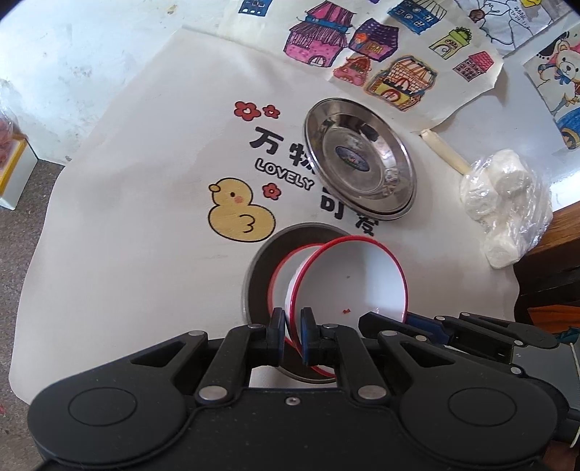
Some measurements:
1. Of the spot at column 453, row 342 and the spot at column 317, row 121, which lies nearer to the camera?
the spot at column 453, row 342
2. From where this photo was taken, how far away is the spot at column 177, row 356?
approximately 2.9 inches
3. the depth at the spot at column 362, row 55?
approximately 11.9 inches
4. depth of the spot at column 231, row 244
approximately 9.4 inches
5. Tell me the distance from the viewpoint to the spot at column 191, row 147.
approximately 9.6 inches
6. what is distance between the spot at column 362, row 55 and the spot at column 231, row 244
approximately 12.4 inches
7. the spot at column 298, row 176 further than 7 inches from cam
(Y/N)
Y
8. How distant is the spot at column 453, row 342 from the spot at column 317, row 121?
approximately 10.3 inches
